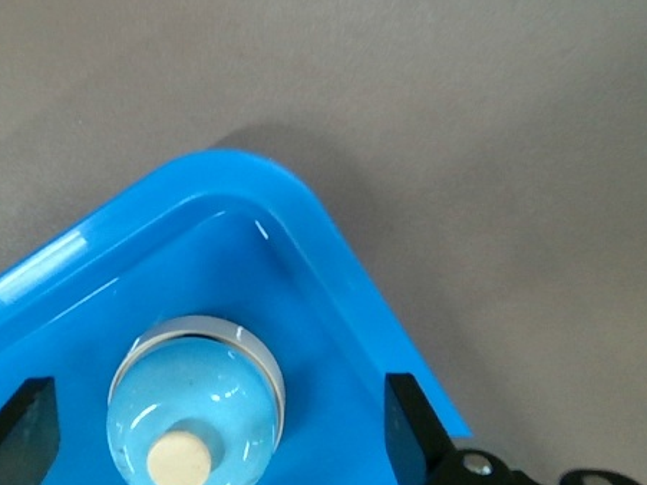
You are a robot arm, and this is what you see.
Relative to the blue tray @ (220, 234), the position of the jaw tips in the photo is lower.
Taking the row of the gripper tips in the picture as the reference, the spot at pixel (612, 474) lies below it.
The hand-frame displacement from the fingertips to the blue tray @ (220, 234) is 0.2 centimeters to the left, 3.6 centimeters up and 4.3 centimeters forward.
